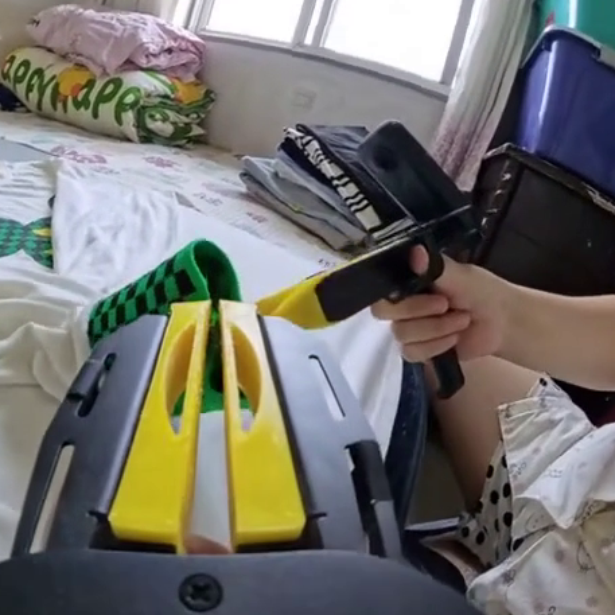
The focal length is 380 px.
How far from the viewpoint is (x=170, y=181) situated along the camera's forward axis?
3.591 feet

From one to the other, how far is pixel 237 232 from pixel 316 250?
0.248 meters

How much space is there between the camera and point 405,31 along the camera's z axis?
2.019 metres

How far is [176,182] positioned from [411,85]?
59.53 inches

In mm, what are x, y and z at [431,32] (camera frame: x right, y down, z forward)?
(873, -1665, 1971)

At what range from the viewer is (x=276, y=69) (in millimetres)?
2022

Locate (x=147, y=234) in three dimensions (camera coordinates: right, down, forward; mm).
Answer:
(-269, -125, 591)

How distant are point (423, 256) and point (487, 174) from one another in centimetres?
144.4

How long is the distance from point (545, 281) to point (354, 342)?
994mm

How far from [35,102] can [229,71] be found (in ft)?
4.055

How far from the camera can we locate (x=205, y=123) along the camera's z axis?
2.254 m

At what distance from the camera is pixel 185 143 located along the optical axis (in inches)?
81.70

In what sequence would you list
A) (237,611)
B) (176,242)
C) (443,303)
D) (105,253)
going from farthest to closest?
(176,242)
(105,253)
(443,303)
(237,611)

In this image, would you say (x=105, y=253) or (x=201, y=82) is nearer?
(x=105, y=253)

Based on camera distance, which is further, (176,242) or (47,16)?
(47,16)

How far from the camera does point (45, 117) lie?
1.715 meters

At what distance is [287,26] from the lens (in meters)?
2.213

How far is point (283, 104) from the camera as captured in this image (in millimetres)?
2092

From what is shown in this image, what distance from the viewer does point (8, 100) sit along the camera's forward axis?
5.476ft

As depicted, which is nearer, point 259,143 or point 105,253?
point 105,253

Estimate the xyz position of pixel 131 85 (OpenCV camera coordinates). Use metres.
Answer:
(-0.828, -1.127, 1.543)

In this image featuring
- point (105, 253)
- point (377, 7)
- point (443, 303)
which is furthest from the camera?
point (377, 7)

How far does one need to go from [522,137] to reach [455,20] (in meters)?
1.182
